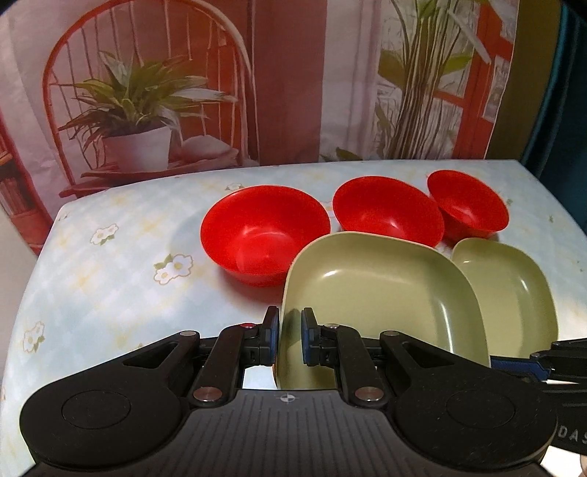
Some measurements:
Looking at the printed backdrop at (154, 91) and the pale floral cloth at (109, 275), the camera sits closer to the pale floral cloth.
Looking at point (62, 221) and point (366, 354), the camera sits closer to point (366, 354).
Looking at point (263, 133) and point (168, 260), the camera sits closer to point (168, 260).
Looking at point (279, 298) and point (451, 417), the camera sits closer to point (451, 417).
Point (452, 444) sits 3.6 cm from the camera.
